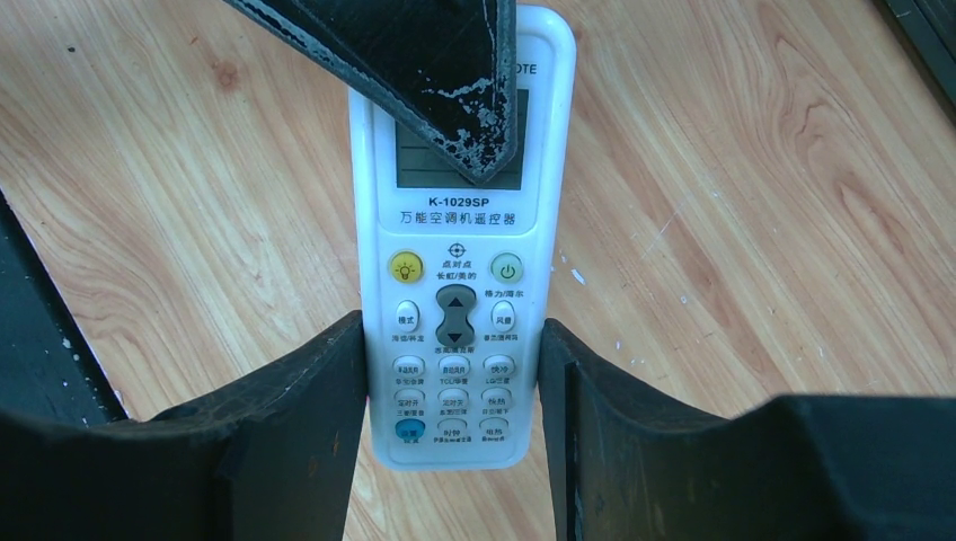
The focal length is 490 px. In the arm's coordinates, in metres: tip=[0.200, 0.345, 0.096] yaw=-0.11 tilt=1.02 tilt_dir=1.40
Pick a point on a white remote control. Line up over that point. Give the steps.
White remote control: at (456, 239)
Going straight down, the gripper lands at: (453, 326)
Gap right in the picture ≈ 0.000 m
Gap up in the picture ≈ 0.020 m
Picture right, in the arm's axes = (cos(yaw), sin(yaw)) = (cos(-0.11), sin(-0.11)) = (0.994, -0.110)
Picture up, in the arm's axes = (-sin(yaw), cos(yaw)) = (0.110, 0.994)
Move = gap right × picture right + gap up × picture up = 0.000 × (0.994, -0.110) + 0.020 × (0.110, 0.994) = (0.002, 0.020) m
Goal = tip + move = (0.200, 0.345) + (0.002, 0.020) = (0.202, 0.365) m
Distance to move = √(0.002² + 0.020²) = 0.02010 m
Already lined up (within 0.02 m)? 0.02010 ≥ 0.02, so no
